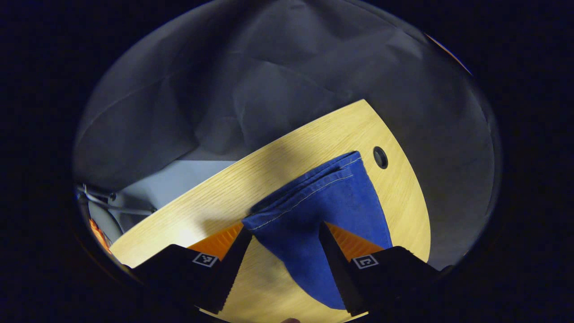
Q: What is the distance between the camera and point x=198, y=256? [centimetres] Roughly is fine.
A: 6
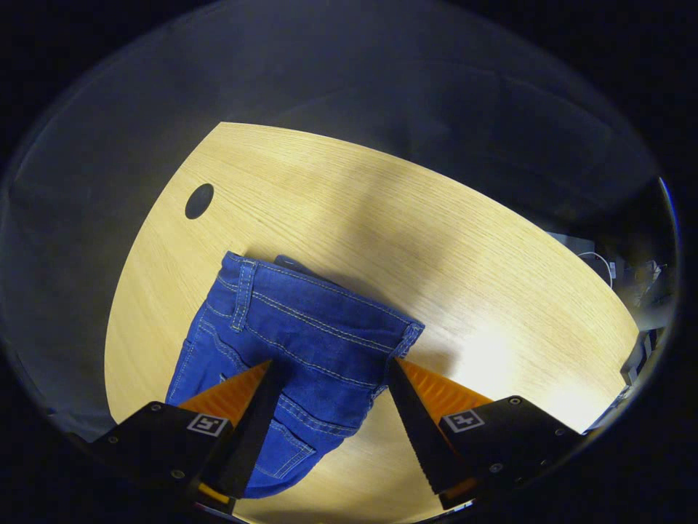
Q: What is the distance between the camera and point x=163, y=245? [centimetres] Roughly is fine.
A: 24
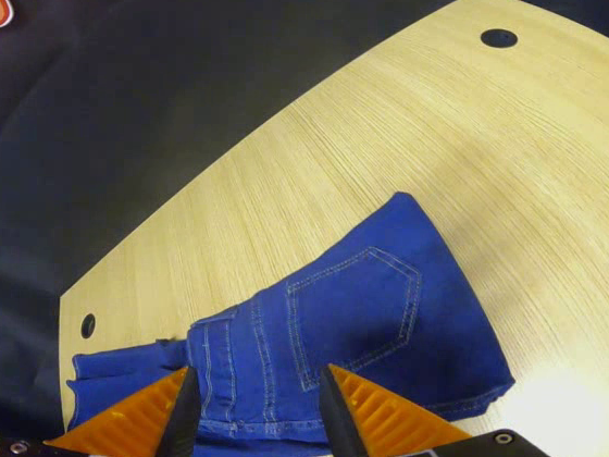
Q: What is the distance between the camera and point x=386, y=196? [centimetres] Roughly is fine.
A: 36
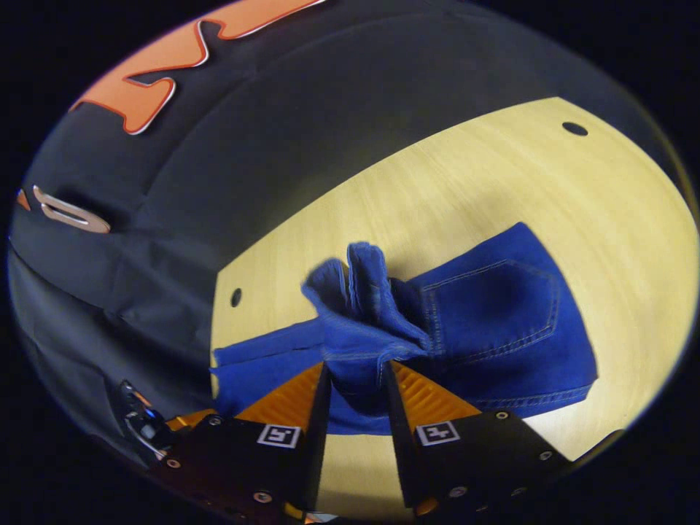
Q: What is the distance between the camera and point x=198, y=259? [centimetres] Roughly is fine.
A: 55
